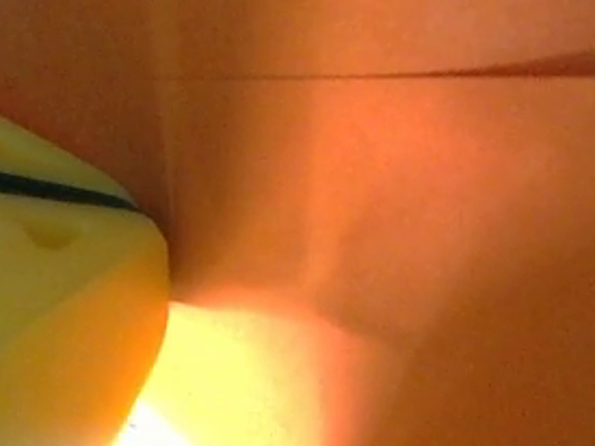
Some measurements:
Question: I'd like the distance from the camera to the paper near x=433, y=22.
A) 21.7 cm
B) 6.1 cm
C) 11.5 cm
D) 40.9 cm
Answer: B

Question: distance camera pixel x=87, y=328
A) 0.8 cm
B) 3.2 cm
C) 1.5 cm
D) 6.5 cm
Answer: D

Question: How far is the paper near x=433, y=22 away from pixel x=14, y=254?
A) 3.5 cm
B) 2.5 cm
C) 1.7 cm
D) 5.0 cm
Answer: A

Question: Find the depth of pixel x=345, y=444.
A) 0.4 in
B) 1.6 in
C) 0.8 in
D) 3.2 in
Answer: D

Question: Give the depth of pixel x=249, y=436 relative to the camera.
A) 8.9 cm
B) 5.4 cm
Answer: A

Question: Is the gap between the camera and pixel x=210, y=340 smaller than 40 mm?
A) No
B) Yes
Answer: A

